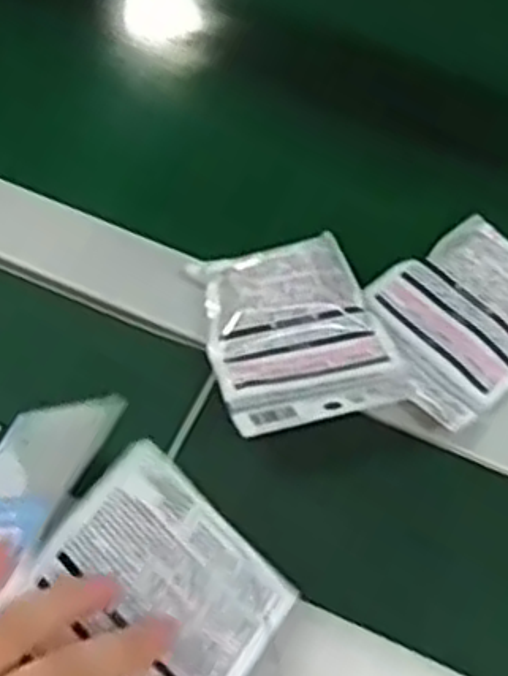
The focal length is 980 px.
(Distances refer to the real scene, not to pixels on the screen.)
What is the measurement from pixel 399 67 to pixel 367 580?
1.754 ft

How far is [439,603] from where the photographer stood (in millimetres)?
479

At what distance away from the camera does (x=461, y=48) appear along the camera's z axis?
2.787ft

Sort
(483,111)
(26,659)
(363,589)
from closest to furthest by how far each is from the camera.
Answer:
(26,659) < (363,589) < (483,111)

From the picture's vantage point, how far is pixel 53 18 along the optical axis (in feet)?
3.623

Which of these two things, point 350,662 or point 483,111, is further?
point 483,111

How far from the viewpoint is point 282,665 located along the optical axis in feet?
1.480

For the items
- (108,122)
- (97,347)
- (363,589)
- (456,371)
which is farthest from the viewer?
(108,122)

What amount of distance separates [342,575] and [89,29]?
2.714ft

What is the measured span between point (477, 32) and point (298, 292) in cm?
42.8

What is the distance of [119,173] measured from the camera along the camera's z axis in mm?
1196

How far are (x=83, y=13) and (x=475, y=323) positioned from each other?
2.451 ft

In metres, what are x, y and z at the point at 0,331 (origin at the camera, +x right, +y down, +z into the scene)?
(-0.192, -0.006, 0.750)

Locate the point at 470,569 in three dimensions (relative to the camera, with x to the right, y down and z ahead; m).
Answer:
(0.103, 0.108, 0.479)

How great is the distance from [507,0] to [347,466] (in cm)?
50.6

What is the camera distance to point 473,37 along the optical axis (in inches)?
33.12

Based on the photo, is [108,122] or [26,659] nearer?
[26,659]

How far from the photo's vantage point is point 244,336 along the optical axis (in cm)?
52.7

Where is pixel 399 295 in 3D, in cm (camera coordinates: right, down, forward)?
(8.5, -2.5, 56.8)

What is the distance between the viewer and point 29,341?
75.9 cm

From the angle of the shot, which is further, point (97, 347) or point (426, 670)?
point (97, 347)

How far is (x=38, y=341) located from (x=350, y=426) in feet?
1.115

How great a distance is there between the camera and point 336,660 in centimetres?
46.0
